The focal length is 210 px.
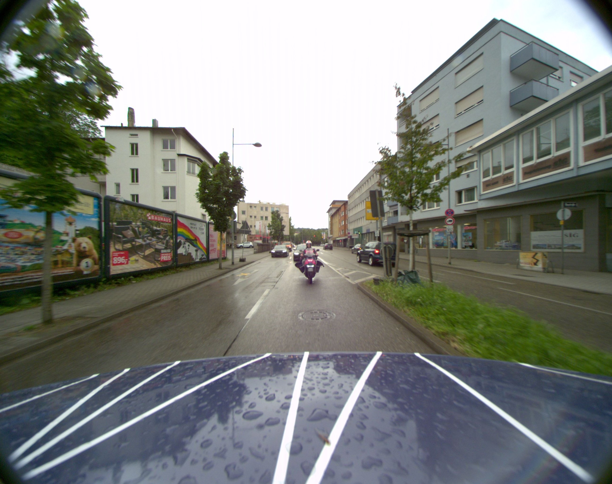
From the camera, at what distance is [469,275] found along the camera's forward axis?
11.8 metres

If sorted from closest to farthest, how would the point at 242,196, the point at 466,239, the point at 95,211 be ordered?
1. the point at 95,211
2. the point at 242,196
3. the point at 466,239

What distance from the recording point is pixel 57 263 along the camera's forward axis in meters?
5.81

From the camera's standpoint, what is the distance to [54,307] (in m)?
5.54

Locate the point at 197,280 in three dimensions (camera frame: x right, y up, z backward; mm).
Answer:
(-4934, -1628, -9704)

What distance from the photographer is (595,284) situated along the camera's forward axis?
8.86 metres

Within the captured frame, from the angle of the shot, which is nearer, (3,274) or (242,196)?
(3,274)

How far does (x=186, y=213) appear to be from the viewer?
105 feet

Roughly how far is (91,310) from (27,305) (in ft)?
4.68

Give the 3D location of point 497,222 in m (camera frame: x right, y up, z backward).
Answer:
(15.00, 1.70, -16.91)

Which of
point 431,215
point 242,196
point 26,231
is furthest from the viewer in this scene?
point 431,215

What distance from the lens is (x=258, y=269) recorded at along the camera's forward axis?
1409cm

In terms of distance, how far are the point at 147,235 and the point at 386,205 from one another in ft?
31.4

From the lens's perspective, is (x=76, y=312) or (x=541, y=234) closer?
(x=76, y=312)

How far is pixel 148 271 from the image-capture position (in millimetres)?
9191

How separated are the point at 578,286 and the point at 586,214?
6.17m

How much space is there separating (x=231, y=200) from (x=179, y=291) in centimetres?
658

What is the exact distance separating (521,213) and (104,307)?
71.2ft

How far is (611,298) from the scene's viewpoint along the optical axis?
689cm

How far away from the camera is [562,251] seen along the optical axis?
12502 millimetres

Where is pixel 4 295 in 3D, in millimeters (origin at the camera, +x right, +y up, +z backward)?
(-6707, -1137, -4763)

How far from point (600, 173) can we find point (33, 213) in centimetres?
1974
